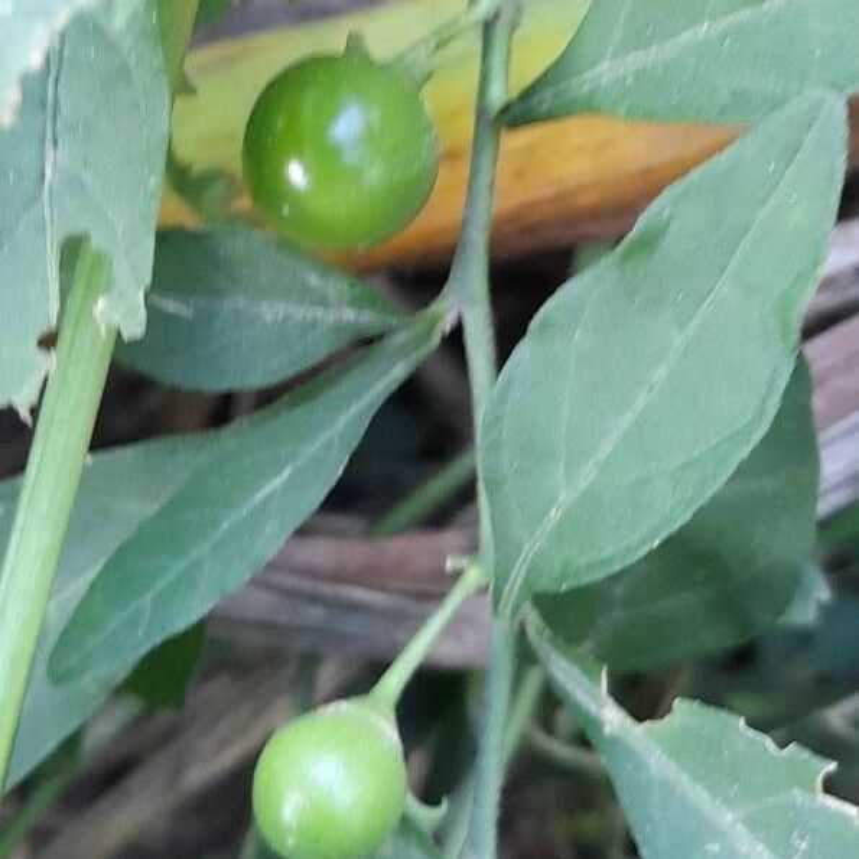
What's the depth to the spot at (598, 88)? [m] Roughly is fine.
It's 0.16 m away.
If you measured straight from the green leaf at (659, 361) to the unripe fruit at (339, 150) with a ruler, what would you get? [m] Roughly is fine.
They're about 0.03 m apart.
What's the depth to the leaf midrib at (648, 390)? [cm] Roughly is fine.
Roughly 14 cm from the viewpoint.
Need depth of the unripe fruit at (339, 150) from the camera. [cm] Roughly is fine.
The unripe fruit at (339, 150) sits about 15 cm away.
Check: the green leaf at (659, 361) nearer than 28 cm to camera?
yes
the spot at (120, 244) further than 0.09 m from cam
yes
